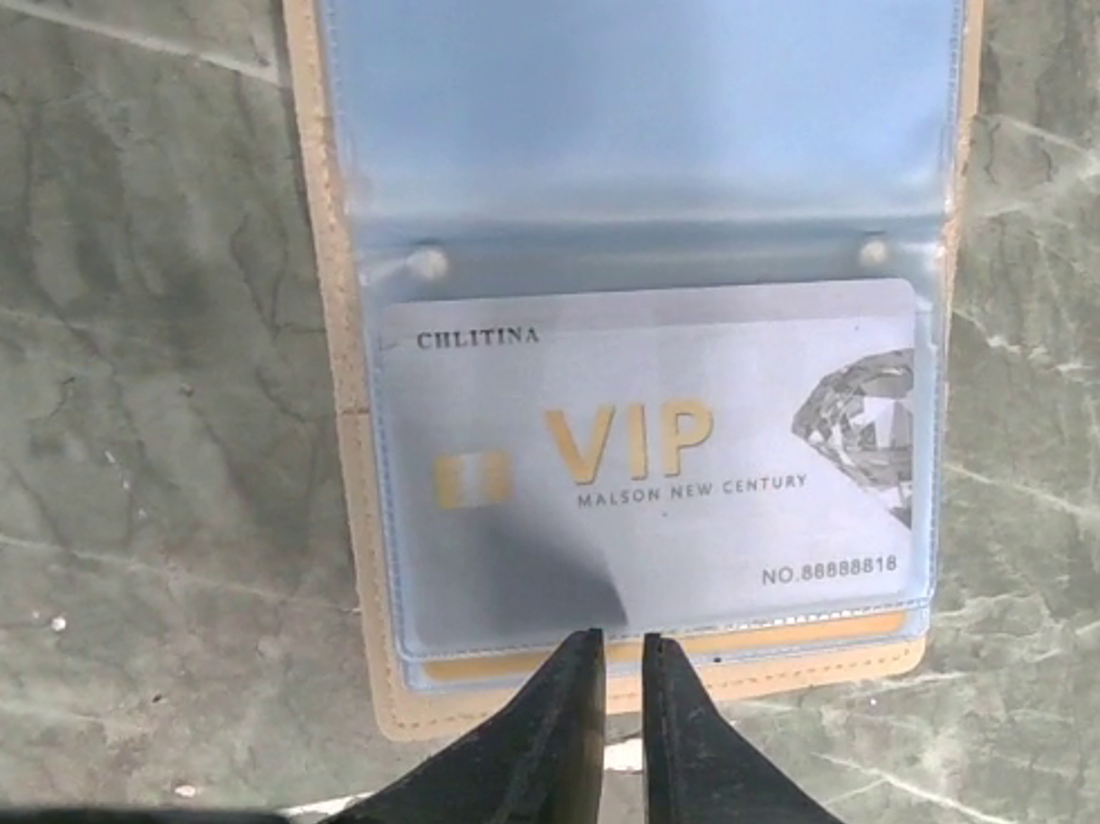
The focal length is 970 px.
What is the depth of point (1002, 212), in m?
0.169
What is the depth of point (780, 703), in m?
0.192
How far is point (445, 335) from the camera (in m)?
0.144
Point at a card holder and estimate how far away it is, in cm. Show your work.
Position in the image: (636, 182)
Edges: (333, 368), (941, 368)
Size in pixels = 941 - 333 = 608 px
Actual size: about 9.9 cm
Depth = focal length * actual size / size in pixels = 970 * 9.9 / 608 = 15.8 cm
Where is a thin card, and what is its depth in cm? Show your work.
Position in the image: (649, 447)
Edges: (384, 483), (928, 437)
Size in pixels = sqrt((928 - 384)^2 + (483 - 437)^2) = 546 px
Actual size: about 9.0 cm
Depth = focal length * actual size / size in pixels = 970 * 9.0 / 546 = 16.0 cm
